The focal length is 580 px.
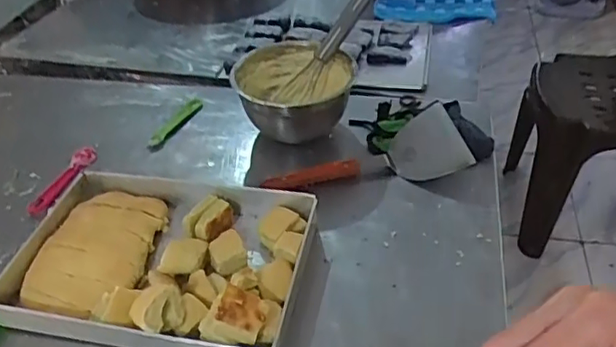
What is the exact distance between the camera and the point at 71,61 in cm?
105.9

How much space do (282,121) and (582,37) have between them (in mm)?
1922

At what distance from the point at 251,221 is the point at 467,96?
1.350 feet

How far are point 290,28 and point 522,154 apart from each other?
104.3cm

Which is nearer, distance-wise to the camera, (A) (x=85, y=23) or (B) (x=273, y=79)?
(B) (x=273, y=79)

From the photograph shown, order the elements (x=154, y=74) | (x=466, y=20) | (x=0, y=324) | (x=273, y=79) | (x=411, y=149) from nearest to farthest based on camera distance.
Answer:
1. (x=0, y=324)
2. (x=411, y=149)
3. (x=273, y=79)
4. (x=154, y=74)
5. (x=466, y=20)

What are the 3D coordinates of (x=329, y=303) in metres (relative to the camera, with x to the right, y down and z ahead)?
(0.023, 0.142, 0.632)

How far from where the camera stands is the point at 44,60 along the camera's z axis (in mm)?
1061

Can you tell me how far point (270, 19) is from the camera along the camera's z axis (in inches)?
42.20

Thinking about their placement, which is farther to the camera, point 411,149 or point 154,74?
point 154,74

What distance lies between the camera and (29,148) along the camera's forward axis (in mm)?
844

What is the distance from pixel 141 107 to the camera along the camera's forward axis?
91.2 centimetres

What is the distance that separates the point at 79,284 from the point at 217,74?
48.6 centimetres

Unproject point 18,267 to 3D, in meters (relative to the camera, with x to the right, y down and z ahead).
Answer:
(-0.316, 0.103, 0.630)

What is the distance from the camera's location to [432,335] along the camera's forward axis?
59.1 centimetres

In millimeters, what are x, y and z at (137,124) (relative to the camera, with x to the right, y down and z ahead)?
(-257, -74, 870)

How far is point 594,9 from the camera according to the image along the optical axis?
7.847ft

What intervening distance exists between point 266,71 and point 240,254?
32.0cm

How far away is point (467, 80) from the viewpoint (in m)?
0.933

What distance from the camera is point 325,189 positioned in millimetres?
747

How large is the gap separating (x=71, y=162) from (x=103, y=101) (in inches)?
6.90

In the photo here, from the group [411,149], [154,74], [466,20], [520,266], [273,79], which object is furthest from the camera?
[520,266]

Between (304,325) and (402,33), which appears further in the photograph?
(402,33)
